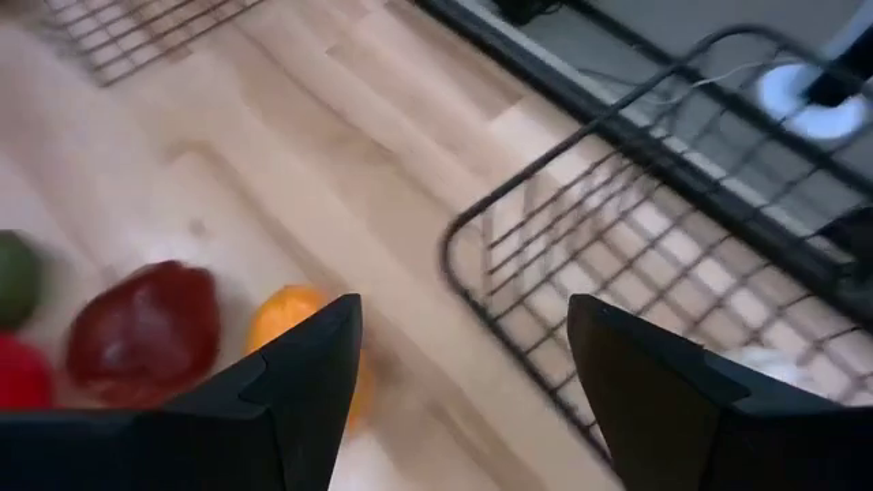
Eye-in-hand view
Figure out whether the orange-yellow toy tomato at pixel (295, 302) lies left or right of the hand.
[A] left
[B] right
A
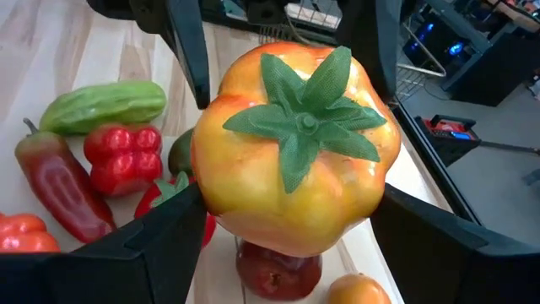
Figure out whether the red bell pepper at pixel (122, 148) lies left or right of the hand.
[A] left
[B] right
A
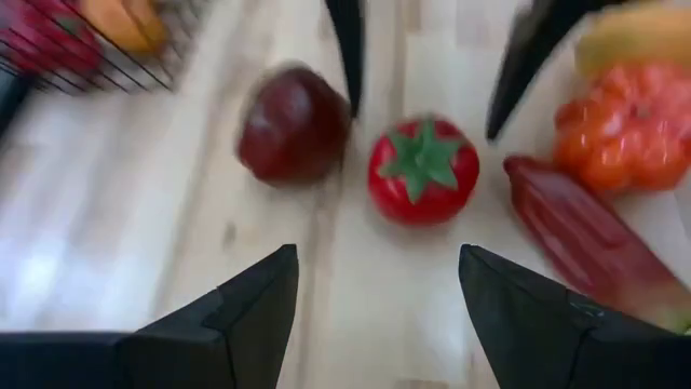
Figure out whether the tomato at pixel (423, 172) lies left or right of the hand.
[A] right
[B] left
A
